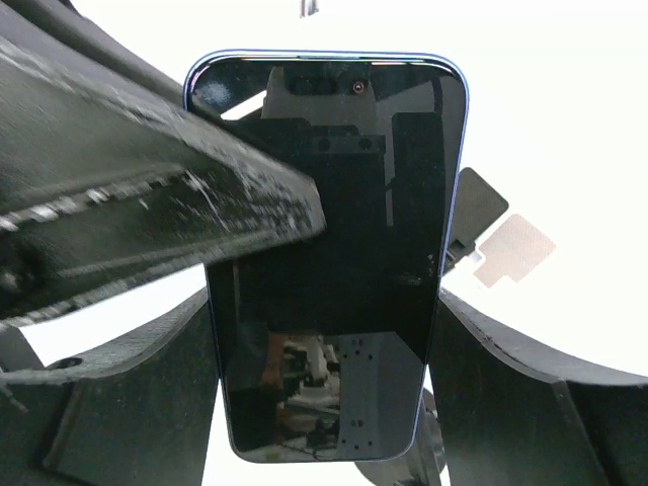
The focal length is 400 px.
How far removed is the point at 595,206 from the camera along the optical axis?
0.584 m

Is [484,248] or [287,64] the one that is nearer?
[287,64]

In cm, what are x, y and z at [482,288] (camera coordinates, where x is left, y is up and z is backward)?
(-18.2, -5.0, -46.6)

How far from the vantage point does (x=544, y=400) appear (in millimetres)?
62

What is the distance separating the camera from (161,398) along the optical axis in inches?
3.38

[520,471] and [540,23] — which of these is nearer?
[520,471]

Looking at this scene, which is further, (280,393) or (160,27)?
(160,27)

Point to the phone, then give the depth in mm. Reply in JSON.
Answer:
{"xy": [334, 254], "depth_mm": 113}

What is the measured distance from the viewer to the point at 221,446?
40.8 cm

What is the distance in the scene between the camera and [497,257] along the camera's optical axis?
1.466ft

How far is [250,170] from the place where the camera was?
0.092 metres

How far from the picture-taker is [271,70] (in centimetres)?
9.4

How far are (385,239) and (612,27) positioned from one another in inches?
20.70

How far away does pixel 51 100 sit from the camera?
75mm

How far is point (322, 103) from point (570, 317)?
0.525m

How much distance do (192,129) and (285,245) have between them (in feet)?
0.130

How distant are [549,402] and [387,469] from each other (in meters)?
0.385

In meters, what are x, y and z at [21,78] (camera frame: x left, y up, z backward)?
(0.057, 0.031, -0.073)
